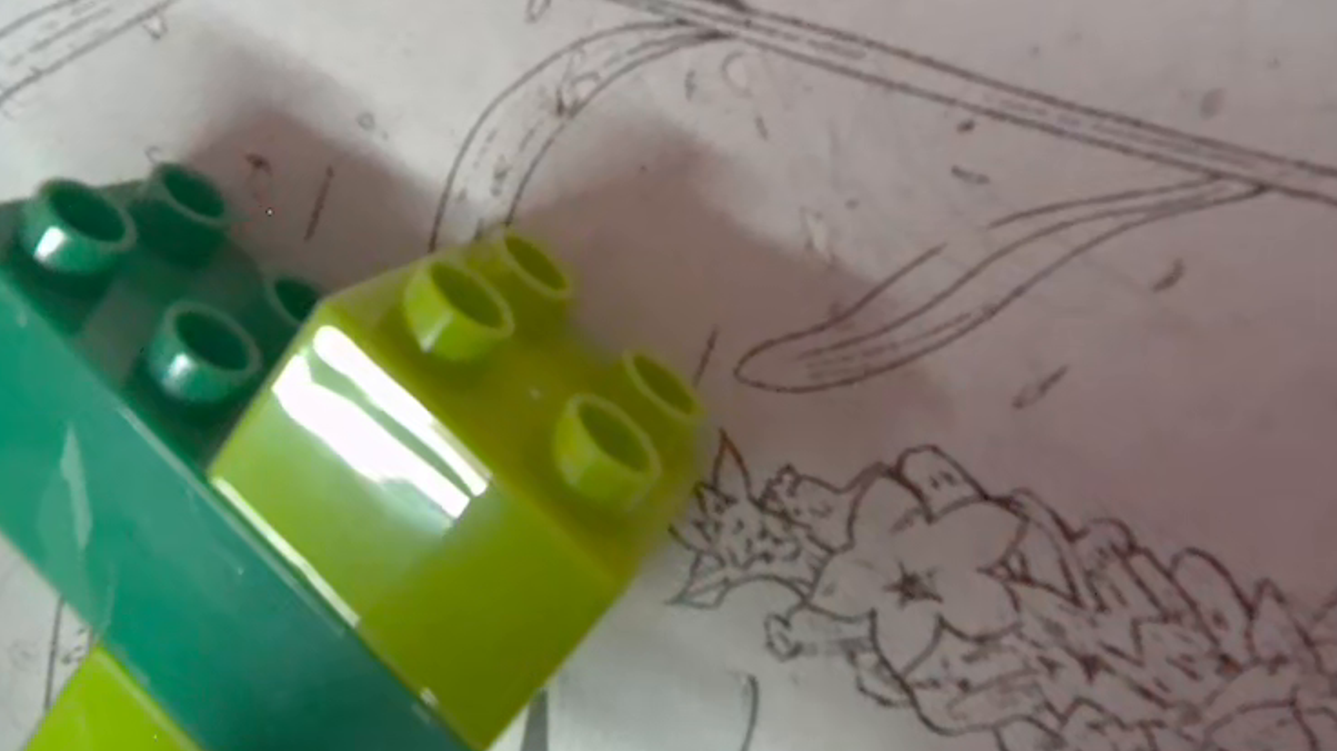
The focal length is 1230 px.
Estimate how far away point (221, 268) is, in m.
0.123
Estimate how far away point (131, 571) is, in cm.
10.5
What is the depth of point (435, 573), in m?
0.097
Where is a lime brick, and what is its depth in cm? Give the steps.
Position in the image: (464, 464)
Edges: (317, 309), (614, 601)
Size in pixels = √((614 - 317)² + (601 - 309)²) = 417 px
True size ≈ 3.1 cm
Depth = focal length × true size / size in pixels = 1230 × 3.1 / 417 = 9.1 cm
